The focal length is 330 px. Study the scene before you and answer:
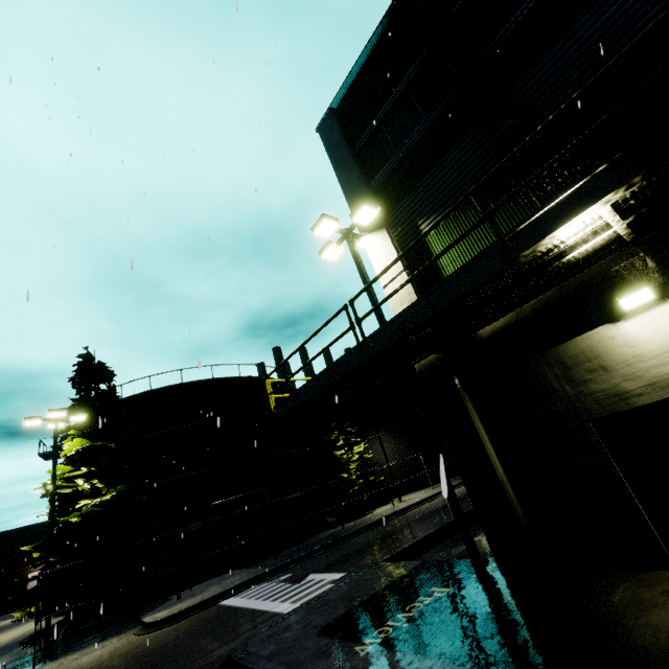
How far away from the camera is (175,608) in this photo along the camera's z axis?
14266 mm

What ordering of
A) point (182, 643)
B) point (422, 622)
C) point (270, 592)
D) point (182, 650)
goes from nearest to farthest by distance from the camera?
1. point (422, 622)
2. point (182, 650)
3. point (182, 643)
4. point (270, 592)

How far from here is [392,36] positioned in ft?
34.0

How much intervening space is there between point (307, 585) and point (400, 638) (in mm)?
7737

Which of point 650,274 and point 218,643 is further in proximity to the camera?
point 218,643

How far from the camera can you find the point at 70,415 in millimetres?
17531

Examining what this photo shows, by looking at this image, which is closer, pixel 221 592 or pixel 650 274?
pixel 650 274

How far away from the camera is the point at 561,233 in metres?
4.19

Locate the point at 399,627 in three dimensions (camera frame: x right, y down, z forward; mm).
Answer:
(1234, 5537, 6316)

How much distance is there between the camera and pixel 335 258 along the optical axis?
11.8 metres

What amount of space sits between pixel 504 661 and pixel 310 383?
5508 mm

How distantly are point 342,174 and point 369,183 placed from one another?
1356 millimetres

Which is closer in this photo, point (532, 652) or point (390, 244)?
point (532, 652)

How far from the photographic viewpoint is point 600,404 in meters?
6.10

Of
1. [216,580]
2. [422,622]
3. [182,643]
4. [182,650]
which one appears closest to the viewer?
[422,622]

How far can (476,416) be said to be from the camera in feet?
25.5

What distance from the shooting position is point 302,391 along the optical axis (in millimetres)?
8188

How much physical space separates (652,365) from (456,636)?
5.51m

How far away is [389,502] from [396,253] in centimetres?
2765

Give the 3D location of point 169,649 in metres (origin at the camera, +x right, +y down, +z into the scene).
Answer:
(-5.02, 9.61, 10.20)

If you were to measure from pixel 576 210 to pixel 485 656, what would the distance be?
608 cm

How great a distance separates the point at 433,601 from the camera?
6.96 meters

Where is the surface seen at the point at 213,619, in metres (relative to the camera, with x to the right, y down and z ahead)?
(-4.30, 10.14, 11.91)
